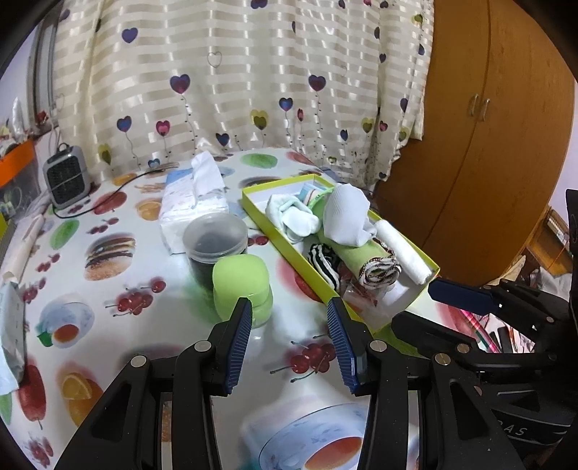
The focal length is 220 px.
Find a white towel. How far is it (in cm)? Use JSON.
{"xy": [293, 219], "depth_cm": 27.1}
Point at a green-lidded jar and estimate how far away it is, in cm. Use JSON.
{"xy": [237, 274], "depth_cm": 18.1}
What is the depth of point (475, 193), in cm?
63.2
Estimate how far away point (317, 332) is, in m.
0.213
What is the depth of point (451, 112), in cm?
60.0
